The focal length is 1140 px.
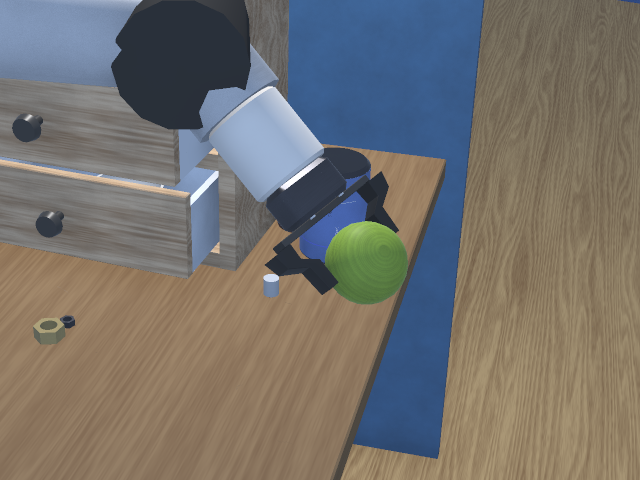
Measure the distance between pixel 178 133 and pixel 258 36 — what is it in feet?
0.504

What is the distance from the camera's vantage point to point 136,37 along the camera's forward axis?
0.834m

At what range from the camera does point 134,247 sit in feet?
3.811

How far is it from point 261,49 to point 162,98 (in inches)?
12.98

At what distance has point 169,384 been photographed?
1.033 meters

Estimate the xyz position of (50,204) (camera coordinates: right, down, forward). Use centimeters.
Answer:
(-27.8, -3.7, 117.0)

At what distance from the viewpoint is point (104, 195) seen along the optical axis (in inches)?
45.02

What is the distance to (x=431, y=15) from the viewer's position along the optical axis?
5.260ft

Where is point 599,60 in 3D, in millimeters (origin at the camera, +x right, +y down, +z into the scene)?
(930, -598, 3783)

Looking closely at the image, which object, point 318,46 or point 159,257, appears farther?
point 318,46

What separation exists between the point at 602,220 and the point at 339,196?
1.992m

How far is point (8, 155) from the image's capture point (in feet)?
3.707

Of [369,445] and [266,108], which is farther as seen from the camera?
[369,445]

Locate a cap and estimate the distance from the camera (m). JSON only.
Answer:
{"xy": [271, 285], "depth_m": 1.162}

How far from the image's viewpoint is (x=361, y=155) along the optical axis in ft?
3.999

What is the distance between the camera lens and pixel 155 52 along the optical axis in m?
0.841

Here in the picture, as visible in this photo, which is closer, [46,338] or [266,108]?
[266,108]

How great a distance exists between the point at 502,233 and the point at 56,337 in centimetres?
175.8
